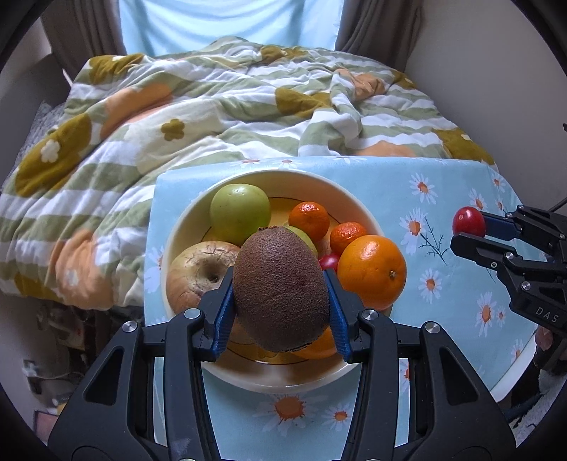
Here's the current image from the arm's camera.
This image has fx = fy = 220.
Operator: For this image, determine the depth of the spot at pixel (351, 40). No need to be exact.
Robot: About 95 centimetres.
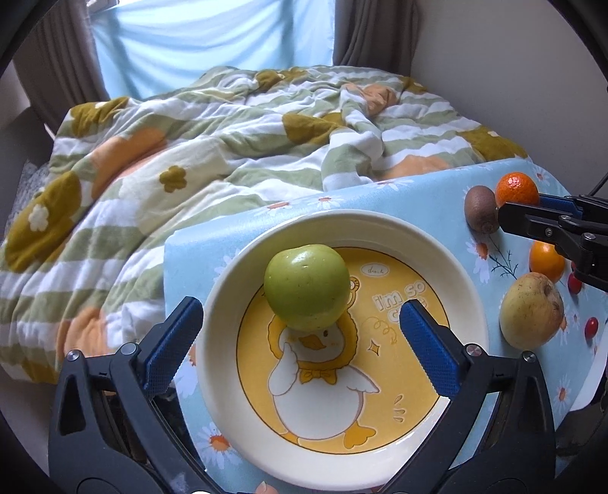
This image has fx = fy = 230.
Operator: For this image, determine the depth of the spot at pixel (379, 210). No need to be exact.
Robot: About 23 centimetres.
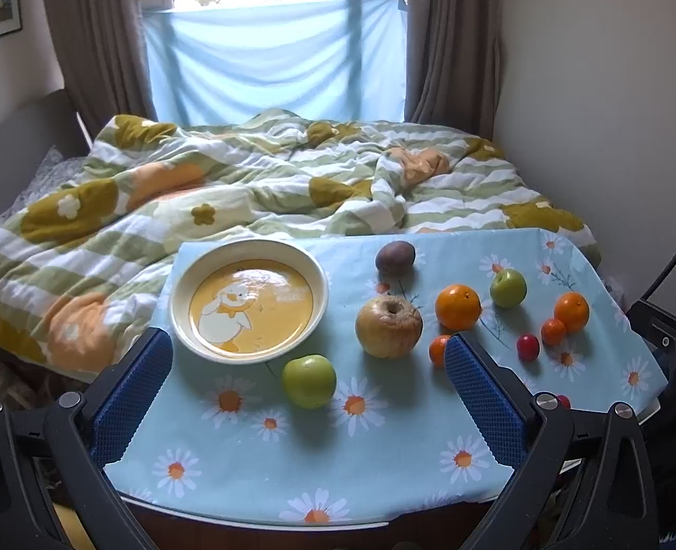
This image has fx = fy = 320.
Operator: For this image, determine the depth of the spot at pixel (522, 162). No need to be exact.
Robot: About 118 centimetres.
